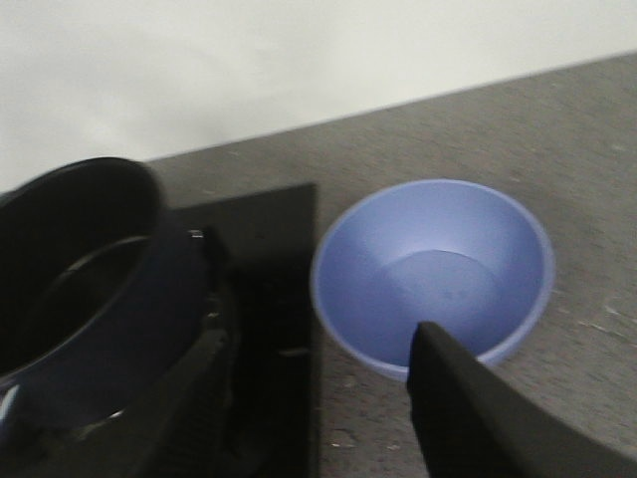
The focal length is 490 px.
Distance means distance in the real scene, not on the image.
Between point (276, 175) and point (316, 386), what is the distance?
0.244 metres

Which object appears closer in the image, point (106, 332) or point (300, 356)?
point (106, 332)

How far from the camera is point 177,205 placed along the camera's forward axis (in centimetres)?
53.4

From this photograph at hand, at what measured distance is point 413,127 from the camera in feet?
1.676

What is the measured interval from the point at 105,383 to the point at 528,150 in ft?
1.272

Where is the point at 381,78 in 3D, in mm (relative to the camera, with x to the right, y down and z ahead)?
(65, -165, 535)

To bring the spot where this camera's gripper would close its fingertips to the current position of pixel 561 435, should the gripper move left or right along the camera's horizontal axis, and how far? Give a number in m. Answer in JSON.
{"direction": "right", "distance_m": 0.033}

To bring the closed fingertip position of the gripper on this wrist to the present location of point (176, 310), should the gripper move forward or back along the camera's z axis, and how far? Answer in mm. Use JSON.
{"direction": "forward", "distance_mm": 198}

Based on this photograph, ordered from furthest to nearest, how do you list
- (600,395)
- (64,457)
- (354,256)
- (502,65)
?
(502,65), (354,256), (600,395), (64,457)

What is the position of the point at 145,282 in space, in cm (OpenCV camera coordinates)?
(-10.3, 3.1, 28.6)

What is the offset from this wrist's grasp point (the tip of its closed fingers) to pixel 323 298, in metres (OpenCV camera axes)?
(0.000, 0.015, 0.209)

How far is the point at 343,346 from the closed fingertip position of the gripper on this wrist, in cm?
17.8

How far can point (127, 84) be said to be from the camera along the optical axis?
51.8 cm

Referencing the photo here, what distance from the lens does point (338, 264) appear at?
355 millimetres

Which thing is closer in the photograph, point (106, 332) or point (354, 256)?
point (106, 332)

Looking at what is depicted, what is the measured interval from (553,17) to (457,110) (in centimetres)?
13.1

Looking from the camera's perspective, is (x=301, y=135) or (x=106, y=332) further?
(x=301, y=135)

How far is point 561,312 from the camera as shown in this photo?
34.4 centimetres

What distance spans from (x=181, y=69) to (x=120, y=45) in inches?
2.37

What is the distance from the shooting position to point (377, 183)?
47.3 centimetres

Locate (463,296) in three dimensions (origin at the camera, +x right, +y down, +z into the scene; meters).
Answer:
(0.103, 0.050, 0.358)

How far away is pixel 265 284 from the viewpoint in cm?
42.6

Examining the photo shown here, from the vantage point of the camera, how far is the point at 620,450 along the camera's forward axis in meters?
0.283

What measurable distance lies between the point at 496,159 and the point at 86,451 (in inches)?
17.28

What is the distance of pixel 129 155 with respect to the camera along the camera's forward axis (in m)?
0.588

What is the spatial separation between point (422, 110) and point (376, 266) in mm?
218

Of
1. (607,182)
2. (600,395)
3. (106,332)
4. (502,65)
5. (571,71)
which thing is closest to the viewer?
(106,332)
